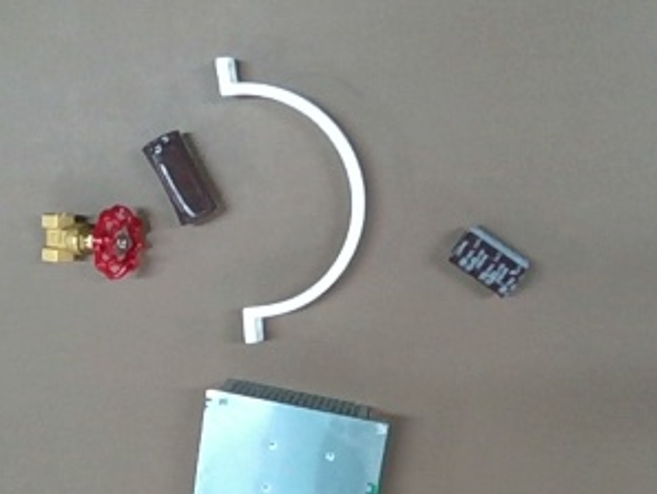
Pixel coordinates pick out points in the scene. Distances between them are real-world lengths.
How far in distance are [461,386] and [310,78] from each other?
241 mm

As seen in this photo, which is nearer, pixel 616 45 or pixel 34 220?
pixel 616 45

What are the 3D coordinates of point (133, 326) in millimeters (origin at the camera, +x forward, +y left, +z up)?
(636, 146, -60)

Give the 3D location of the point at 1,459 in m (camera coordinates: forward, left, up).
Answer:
(0.658, 0.260, -0.168)

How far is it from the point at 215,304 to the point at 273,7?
0.211 m

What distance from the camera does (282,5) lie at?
0.601m

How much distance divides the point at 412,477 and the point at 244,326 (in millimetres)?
167

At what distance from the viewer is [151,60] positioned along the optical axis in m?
0.614

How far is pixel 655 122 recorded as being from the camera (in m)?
0.583

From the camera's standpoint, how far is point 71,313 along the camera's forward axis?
0.640 m

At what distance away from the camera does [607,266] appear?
1.950 ft

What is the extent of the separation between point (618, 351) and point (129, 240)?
13.82 inches

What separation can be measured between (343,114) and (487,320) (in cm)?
17.5

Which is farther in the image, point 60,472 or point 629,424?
point 60,472

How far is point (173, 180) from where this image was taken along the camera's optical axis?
0.597 m

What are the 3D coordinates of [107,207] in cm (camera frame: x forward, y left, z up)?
(62.8, 16.2, 2.8)

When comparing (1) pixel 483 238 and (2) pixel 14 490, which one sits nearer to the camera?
(1) pixel 483 238

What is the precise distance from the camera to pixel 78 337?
0.641 m

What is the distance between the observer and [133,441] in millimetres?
645

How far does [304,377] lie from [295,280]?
2.84 inches

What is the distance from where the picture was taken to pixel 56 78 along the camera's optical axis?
2.042 feet
